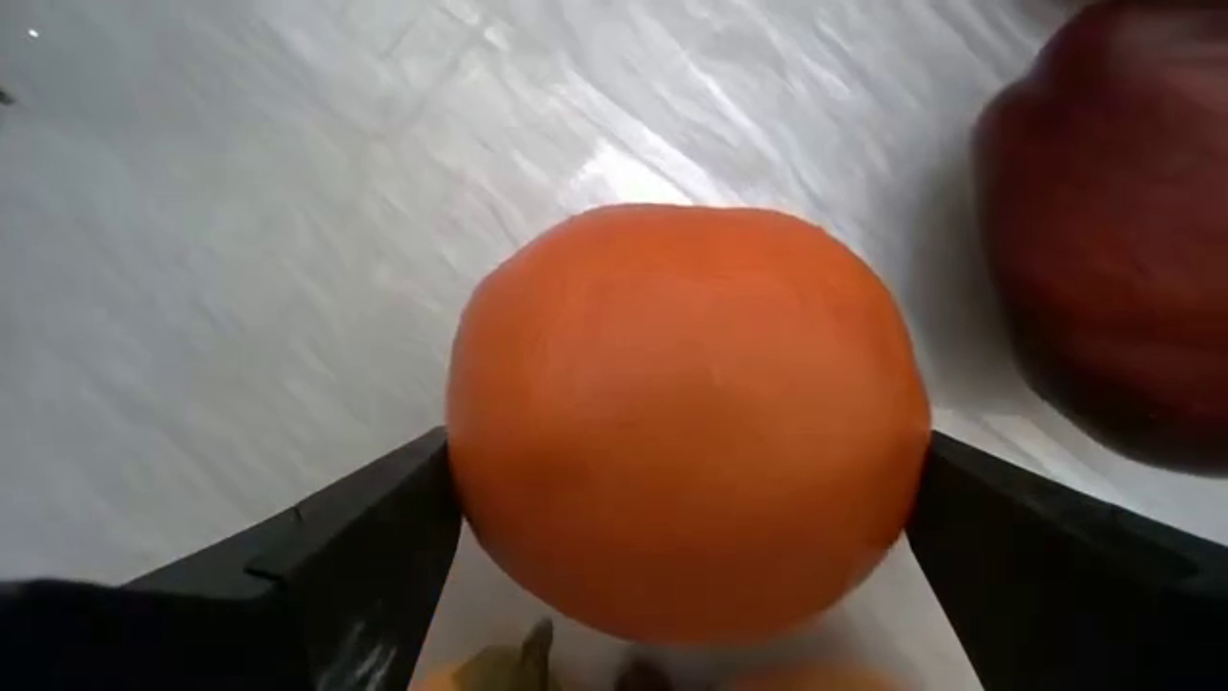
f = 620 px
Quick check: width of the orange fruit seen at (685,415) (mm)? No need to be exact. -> roughly 70 mm
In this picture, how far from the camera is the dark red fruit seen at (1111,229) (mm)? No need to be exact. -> roughly 95 mm
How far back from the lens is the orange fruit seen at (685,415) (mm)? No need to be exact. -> roughly 80 mm
